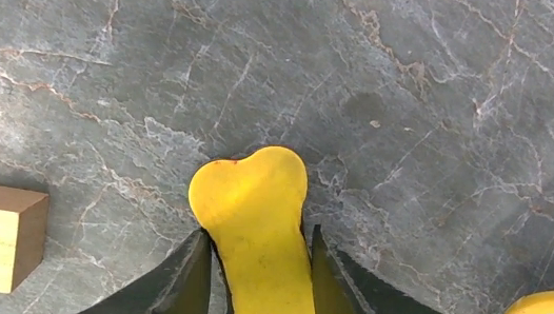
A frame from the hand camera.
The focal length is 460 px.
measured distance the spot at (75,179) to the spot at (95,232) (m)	0.02
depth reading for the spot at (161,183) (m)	0.15
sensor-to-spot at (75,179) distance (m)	0.15
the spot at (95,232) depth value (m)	0.15
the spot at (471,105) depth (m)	0.16
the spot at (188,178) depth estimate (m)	0.15
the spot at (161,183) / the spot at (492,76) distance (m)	0.12
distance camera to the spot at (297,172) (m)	0.14
